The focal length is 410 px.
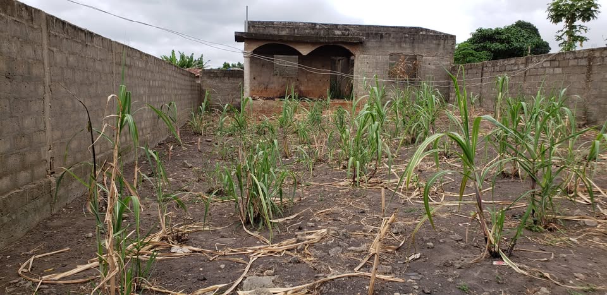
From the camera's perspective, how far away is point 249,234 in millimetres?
2422

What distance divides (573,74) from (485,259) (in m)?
5.98

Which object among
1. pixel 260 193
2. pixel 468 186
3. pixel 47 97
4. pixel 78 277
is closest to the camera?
pixel 78 277

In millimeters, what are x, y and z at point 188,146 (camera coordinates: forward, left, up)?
(6180, 1739, 19)

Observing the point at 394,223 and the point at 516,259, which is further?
the point at 394,223

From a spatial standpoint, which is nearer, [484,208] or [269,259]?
[269,259]

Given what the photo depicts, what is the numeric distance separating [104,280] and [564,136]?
3.17 meters

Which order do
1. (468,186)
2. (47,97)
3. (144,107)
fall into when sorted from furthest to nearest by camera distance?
(144,107) → (468,186) → (47,97)

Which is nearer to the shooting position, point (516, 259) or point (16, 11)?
point (516, 259)

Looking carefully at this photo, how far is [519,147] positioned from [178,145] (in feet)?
15.4

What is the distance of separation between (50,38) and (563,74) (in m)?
7.22

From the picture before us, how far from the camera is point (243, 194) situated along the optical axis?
2.69 metres

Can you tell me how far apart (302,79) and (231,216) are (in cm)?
1020

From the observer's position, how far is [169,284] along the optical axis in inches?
71.9

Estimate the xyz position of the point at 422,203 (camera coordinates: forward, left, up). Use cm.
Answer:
(292, -85, -40)

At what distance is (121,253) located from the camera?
1.61m

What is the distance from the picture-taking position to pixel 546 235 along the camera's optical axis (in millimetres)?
2207

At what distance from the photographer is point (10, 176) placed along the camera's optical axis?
7.62 feet

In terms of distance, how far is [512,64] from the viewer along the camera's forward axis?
8.27 meters

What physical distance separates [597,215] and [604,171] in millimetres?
1231

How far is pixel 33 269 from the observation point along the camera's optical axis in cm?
199

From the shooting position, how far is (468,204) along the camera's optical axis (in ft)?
9.37

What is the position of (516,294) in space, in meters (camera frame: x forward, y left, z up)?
(1.66, -0.87, -0.60)
